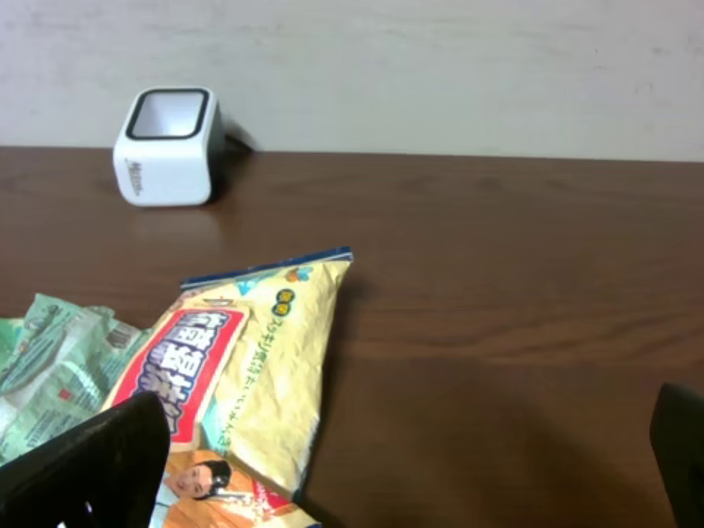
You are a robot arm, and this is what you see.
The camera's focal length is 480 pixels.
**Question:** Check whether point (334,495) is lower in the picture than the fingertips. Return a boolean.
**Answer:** True

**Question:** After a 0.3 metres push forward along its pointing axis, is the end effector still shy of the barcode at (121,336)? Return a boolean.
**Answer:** False

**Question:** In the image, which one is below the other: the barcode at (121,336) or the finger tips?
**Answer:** The finger tips

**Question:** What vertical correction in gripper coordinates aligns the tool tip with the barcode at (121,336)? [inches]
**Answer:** Down: 3.6 inches

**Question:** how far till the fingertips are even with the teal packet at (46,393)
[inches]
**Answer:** Approximately 4.5 inches

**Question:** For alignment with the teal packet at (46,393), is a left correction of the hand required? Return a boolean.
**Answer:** True

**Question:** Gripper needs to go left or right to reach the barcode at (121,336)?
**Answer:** Left

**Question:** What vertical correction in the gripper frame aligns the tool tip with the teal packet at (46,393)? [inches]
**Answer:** Down: 3.5 inches

